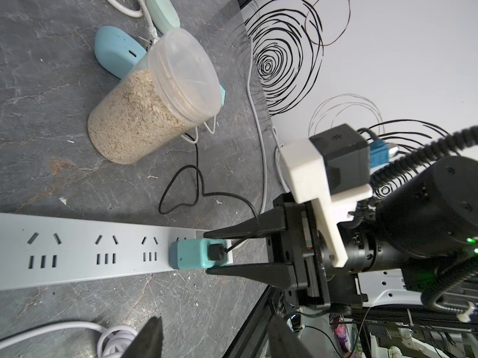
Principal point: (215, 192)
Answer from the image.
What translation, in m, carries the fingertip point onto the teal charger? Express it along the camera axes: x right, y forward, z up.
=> (-0.028, 0.129, -0.005)
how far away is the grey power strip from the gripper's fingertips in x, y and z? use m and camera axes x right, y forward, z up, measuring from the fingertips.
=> (-0.131, 0.041, 0.015)
